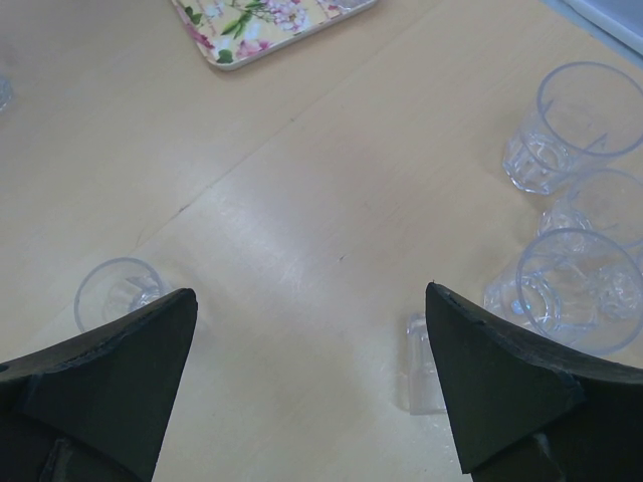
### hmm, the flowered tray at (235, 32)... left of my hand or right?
left

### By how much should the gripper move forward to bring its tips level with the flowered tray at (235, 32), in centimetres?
37.2

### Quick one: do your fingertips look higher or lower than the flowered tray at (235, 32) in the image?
lower

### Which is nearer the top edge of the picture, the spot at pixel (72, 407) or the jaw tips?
the jaw tips

